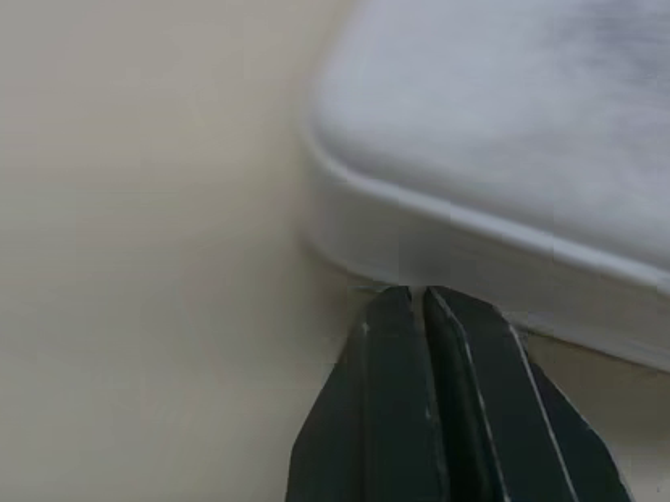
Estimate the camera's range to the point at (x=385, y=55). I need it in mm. I'd say 92 millimetres.
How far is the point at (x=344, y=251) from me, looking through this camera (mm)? Approximately 100 millimetres.
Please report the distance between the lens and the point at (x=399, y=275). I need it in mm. About 99 millimetres.
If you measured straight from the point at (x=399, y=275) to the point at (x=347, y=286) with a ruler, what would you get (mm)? About 11 millimetres, straight-line.
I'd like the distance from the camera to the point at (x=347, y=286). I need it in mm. I'd estimate 107 millimetres.
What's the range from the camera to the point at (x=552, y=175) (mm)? 80 millimetres.
